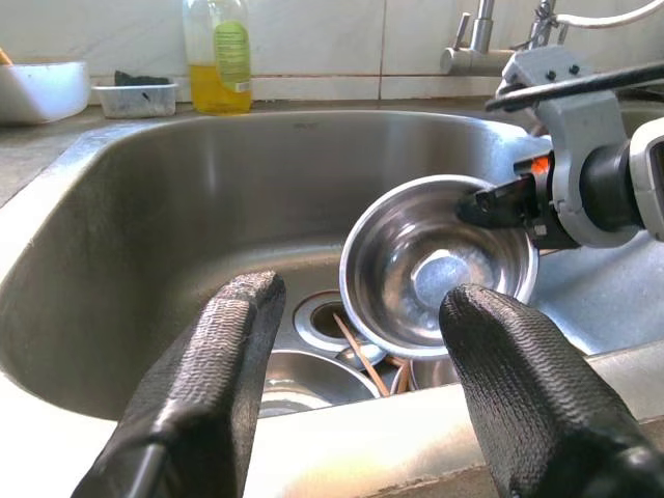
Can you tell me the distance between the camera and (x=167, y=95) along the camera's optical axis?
46.1 cm

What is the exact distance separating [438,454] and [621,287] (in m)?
0.36

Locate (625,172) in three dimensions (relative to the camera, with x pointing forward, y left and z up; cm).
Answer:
(20.0, -13.9, 3.6)

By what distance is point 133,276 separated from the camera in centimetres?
36.2

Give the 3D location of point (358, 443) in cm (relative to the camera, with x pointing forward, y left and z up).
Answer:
(10.5, -0.6, -4.9)

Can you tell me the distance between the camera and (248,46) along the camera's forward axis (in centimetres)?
48.4

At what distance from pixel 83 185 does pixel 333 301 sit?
31.1cm

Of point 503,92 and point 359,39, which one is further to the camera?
point 359,39

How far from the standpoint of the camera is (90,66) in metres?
0.49

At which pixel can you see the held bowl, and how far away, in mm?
[437,269], 312 mm

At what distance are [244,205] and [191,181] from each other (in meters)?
0.08

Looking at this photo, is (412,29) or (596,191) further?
(412,29)

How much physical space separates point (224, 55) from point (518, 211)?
36.6 centimetres

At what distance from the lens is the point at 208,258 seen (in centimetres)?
51.1

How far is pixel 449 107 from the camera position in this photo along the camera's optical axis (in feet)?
1.92

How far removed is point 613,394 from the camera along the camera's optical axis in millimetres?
61

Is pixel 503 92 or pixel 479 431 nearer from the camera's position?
pixel 479 431

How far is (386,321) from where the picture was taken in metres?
0.31
